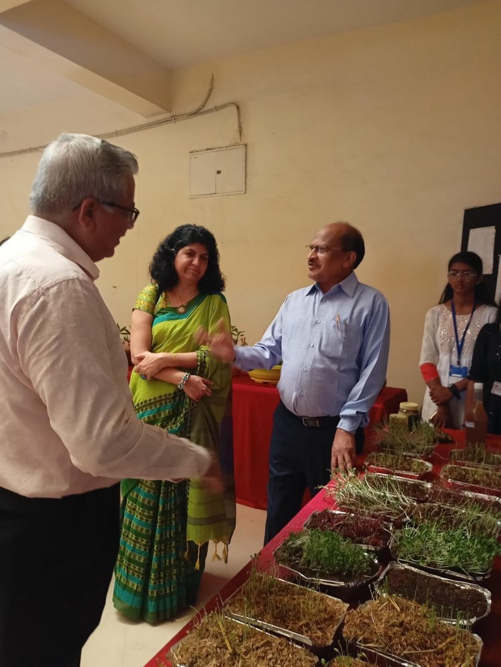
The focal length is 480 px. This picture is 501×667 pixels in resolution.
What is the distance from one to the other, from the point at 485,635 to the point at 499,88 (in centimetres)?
351

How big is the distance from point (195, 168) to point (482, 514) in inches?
161

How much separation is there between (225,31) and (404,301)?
2600mm

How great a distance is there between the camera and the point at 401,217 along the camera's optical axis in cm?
369

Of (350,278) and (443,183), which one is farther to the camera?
(443,183)

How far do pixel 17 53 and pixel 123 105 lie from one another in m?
1.06

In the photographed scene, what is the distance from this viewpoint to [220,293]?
2.42m

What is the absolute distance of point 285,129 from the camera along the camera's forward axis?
4.12 metres

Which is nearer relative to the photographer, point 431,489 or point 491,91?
point 431,489

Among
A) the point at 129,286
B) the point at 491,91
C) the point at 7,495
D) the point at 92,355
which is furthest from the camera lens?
the point at 129,286

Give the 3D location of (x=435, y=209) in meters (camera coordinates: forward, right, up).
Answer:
(3.57, 1.38, 0.93)

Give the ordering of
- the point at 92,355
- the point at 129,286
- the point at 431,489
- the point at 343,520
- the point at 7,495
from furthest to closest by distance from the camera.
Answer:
1. the point at 129,286
2. the point at 431,489
3. the point at 343,520
4. the point at 7,495
5. the point at 92,355

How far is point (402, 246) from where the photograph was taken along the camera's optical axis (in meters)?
3.70

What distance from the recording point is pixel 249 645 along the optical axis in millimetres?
863

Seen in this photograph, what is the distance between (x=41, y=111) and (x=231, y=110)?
2.63 metres

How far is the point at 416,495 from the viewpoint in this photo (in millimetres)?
1526

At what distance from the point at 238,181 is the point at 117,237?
3.42 meters

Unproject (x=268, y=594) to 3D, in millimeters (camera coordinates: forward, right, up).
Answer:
(1000, 38, -546)

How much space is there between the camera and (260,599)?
3.23 ft

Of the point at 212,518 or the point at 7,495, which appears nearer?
the point at 7,495

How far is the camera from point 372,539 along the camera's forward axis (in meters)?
1.22

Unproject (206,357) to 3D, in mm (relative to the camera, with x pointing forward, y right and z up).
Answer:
(2209, -205, -109)

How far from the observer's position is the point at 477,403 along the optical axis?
6.66ft
